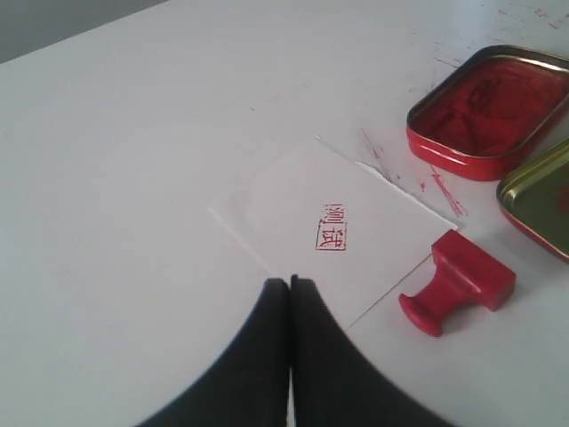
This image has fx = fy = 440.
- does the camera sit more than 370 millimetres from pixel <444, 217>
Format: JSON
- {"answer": false}
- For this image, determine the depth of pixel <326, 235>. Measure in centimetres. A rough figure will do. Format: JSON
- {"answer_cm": 28}
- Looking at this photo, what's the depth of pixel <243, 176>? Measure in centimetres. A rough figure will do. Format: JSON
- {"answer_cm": 34}
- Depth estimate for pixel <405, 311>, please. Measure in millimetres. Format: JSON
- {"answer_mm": 233}
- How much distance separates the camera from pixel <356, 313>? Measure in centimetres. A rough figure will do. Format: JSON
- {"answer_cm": 24}
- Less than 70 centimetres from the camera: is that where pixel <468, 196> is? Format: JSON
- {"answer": true}
